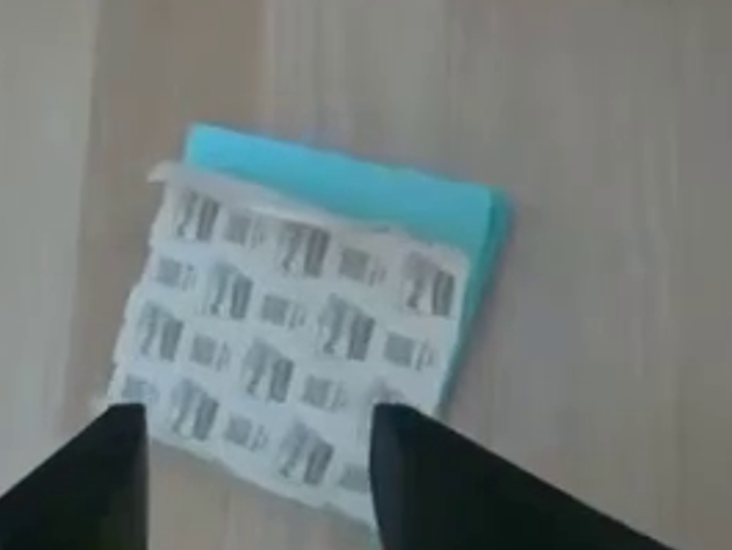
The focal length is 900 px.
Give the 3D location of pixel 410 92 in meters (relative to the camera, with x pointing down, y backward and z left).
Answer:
(-0.042, -0.215, -0.009)

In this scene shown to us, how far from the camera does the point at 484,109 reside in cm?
21.0

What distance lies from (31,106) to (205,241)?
76 millimetres

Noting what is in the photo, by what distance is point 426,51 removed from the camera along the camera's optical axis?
0.216m

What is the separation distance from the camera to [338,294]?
0.647ft

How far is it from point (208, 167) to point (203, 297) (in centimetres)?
3.1

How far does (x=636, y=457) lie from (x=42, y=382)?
14.1 centimetres

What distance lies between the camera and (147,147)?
22.9 cm

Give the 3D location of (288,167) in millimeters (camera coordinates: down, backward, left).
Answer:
(-24, -204, 18)

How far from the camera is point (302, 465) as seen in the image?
195 mm

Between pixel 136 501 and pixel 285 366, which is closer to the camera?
pixel 136 501

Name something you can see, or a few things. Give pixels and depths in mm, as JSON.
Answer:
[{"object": "blue underside", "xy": [357, 205], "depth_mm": 196}]

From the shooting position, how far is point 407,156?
212 mm

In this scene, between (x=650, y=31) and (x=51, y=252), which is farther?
(x=51, y=252)

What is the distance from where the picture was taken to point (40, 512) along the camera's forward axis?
7.2 centimetres

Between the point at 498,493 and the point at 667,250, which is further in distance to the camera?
the point at 667,250

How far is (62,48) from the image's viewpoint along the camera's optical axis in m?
0.241

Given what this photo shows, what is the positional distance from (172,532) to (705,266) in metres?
0.130
